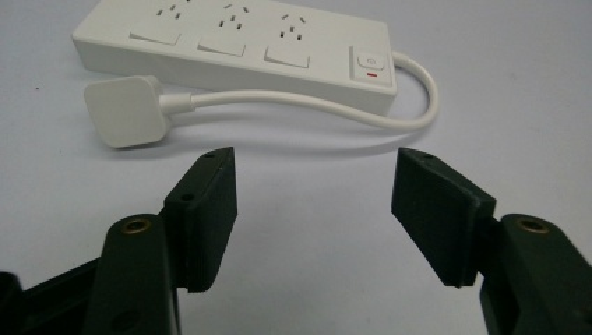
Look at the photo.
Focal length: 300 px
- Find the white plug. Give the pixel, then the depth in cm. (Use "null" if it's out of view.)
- x=126, y=109, 15.9 cm
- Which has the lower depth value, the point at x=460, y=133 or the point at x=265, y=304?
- The point at x=265, y=304
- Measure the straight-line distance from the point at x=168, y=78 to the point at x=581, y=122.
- About 32.8 cm
